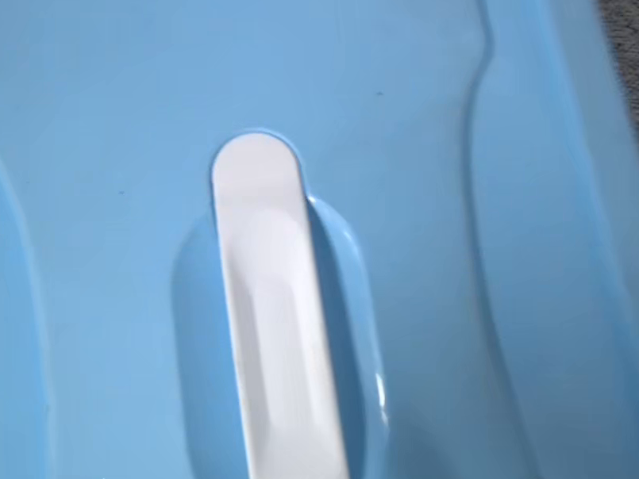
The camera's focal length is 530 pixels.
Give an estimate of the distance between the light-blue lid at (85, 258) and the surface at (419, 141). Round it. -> approximately 10 cm
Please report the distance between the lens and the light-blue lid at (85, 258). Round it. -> approximately 14 cm
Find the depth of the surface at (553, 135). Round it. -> approximately 16 cm
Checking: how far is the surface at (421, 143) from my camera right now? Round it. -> approximately 15 cm
